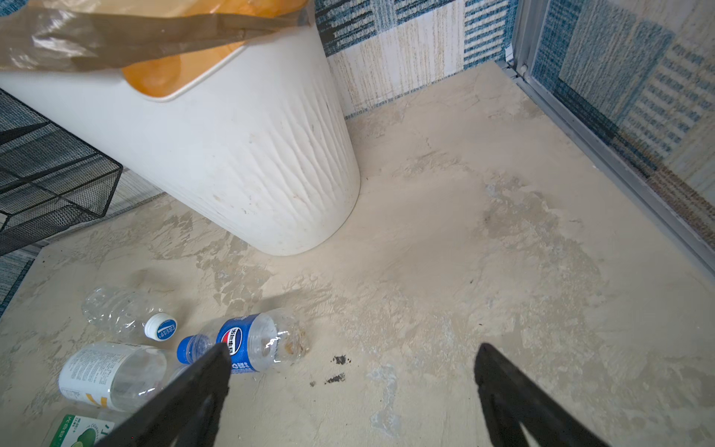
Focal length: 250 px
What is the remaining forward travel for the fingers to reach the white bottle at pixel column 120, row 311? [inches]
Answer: 7.6 inches in the pointing direction.
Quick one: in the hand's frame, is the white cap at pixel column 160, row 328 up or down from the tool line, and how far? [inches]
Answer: The up/down offset of the white cap at pixel column 160, row 328 from the tool axis, in the gripper frame, is 7.2 inches down.
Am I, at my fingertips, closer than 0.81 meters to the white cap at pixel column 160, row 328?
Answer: yep
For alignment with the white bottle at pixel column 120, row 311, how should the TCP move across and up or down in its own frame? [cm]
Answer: The gripper should go 32.6 centimeters to the left and 17.1 centimeters down.
